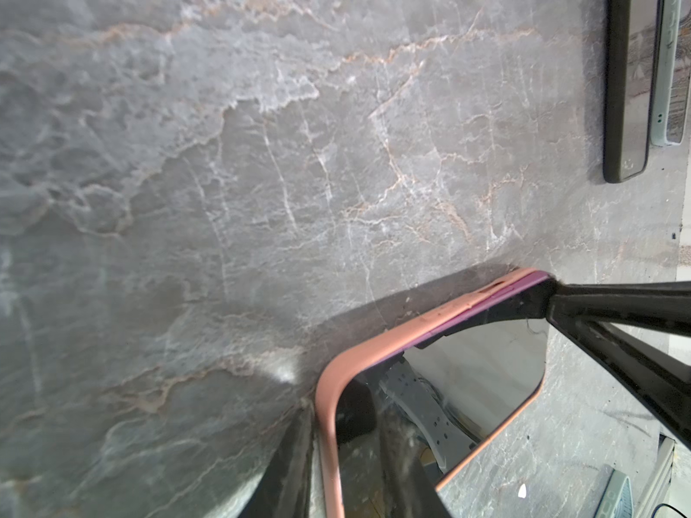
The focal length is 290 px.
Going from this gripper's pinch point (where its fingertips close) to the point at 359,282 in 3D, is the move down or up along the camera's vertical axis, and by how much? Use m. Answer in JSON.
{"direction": "up", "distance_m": 0.042}

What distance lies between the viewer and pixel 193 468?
8.0 cm

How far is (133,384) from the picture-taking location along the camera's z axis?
0.071 metres

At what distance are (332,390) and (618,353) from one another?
14.7 centimetres

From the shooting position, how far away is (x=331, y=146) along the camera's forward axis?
0.094m

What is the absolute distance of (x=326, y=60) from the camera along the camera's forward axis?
9.0 centimetres

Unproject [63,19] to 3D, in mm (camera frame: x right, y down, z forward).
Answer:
(-57, -45, 58)

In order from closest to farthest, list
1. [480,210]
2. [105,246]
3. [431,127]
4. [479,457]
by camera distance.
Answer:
1. [105,246]
2. [431,127]
3. [480,210]
4. [479,457]

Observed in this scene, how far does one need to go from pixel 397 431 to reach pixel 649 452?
1.941ft

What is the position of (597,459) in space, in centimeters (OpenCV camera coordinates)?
(24.7, 18.4, 28.8)

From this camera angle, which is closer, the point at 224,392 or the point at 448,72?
the point at 224,392

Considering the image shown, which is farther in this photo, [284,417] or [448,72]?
[448,72]

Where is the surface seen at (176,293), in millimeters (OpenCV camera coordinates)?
(-43, 8, 74)

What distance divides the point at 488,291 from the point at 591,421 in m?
0.234

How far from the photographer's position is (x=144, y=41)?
6.5 centimetres

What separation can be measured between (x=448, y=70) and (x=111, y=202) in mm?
127

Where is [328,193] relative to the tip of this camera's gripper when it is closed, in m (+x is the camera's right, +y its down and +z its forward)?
(-0.004, -0.070, 0.000)

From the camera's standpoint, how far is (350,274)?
103 millimetres

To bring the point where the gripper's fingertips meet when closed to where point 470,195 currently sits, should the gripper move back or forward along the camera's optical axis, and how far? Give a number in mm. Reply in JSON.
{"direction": "forward", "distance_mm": 42}

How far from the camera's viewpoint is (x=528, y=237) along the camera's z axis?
0.171m

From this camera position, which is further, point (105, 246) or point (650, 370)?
point (650, 370)

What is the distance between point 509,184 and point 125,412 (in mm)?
179

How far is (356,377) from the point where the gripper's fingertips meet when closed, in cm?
1.4

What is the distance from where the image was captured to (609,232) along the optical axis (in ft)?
0.812

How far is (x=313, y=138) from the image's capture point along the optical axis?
0.296 feet

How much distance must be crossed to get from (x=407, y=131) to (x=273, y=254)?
0.069 metres

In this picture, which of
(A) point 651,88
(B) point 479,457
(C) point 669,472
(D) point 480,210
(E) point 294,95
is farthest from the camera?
(C) point 669,472
